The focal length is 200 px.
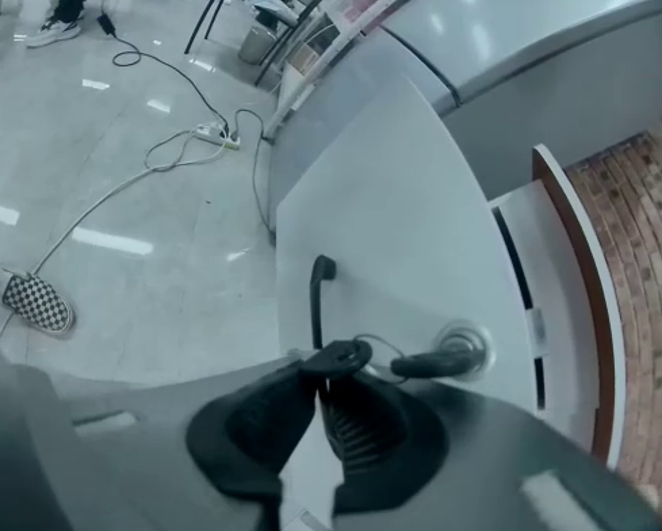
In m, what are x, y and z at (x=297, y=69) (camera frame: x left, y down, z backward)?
(0.193, -1.178, -0.929)

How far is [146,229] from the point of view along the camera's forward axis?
1.540 feet

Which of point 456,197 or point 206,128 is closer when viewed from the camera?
point 456,197

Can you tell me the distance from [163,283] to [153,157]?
448 millimetres

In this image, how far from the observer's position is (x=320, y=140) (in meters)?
0.571

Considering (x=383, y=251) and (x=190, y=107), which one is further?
(x=190, y=107)

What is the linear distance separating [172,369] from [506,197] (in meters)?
0.807

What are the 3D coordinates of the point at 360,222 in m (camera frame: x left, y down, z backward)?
(-0.020, -0.028, -0.133)

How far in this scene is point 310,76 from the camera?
63.0cm

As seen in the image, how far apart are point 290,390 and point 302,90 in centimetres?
99.3

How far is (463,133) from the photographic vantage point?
0.366 m

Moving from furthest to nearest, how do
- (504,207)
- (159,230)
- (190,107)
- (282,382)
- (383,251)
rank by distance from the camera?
(190,107), (159,230), (504,207), (383,251), (282,382)

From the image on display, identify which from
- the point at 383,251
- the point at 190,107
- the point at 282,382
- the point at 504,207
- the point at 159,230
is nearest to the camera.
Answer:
the point at 282,382

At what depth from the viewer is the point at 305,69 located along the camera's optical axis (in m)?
0.939

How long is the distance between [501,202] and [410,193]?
0.875ft

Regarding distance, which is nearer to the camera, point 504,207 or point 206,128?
point 504,207

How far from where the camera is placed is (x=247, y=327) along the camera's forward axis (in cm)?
60.5

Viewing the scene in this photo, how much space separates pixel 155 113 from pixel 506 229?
114.2 centimetres

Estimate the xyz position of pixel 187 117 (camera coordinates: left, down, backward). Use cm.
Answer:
(60.1, -62.2, -62.8)

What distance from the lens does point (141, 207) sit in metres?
0.468

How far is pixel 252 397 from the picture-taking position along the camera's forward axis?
0.066 metres

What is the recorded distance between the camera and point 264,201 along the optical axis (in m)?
0.791

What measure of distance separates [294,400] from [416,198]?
0.410 ft
